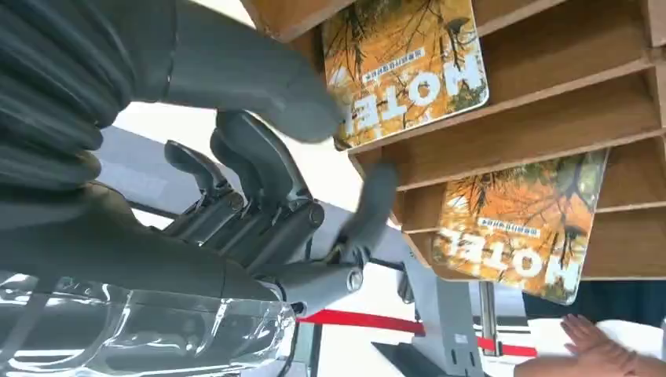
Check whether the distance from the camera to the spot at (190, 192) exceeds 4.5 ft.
yes
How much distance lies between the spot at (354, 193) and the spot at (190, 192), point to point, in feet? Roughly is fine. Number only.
8
